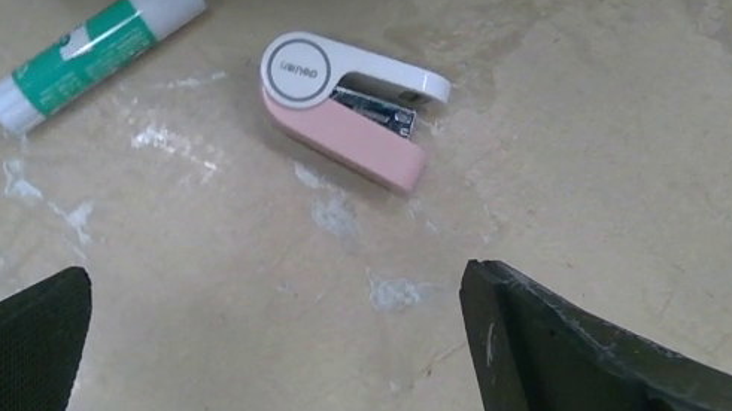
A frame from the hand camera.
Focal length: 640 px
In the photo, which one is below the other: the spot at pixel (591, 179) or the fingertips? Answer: The fingertips appear below the spot at pixel (591, 179) in the photo.
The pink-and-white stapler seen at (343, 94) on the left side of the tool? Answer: No
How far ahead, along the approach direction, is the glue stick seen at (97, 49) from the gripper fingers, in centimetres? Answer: 9.6 centimetres along the approach axis.
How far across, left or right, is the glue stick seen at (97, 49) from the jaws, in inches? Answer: Around 2.7 inches left.
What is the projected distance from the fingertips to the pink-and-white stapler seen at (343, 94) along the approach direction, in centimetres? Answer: 8.5 centimetres ahead.
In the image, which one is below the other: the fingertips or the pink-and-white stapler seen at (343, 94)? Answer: The fingertips appear below the pink-and-white stapler seen at (343, 94) in the image.
